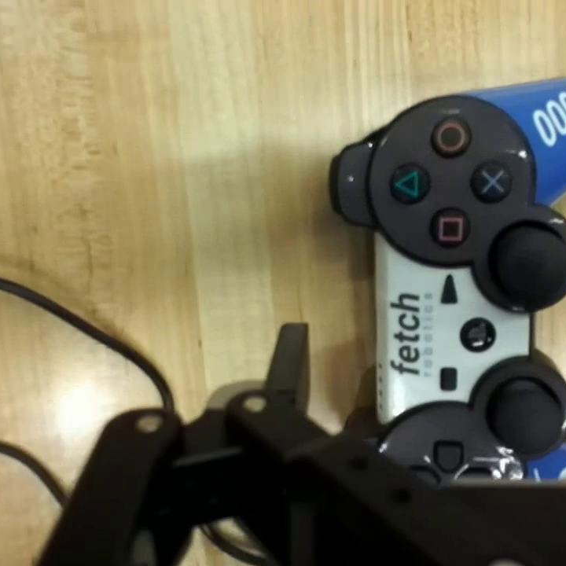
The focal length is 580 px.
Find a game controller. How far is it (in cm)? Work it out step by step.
Pixel: (446, 181)
Endpoints: (458, 95), (515, 356)
Size in the image = sqrt((515 - 458)^2 + (356 - 95)^2) = 267 px
True size ≈ 7.6 cm
Distance = focal length * true size / size in the image = 580 * 7.6 / 267 = 16.5 cm
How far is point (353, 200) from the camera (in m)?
0.165
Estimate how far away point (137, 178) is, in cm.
20.2
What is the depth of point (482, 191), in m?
0.158
